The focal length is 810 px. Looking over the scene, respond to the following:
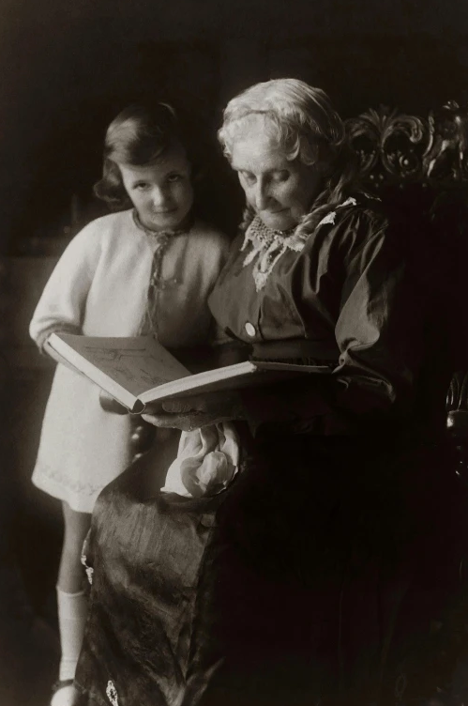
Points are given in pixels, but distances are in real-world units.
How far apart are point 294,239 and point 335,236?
0.10 meters

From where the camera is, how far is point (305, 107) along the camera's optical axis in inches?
63.7

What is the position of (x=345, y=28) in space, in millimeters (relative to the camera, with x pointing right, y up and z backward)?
(235, 682, -1695)

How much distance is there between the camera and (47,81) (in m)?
1.79

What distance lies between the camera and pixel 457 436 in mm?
1642

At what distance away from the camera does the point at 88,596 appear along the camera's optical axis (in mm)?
1743

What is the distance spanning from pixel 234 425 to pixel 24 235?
0.65m

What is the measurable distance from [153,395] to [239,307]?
1.02 feet

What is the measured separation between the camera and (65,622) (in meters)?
1.75

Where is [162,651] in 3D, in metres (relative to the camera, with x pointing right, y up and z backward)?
(-0.14, -0.58, -1.57)

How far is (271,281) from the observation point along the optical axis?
161 centimetres

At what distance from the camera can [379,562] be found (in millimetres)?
1593

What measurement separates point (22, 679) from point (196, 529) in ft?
1.93

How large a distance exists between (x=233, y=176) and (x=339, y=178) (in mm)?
223

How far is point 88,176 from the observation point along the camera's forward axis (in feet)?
5.76

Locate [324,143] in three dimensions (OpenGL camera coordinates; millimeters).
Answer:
(183, 422, -1623)

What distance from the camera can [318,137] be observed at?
1.61 metres

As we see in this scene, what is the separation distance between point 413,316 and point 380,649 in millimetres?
662
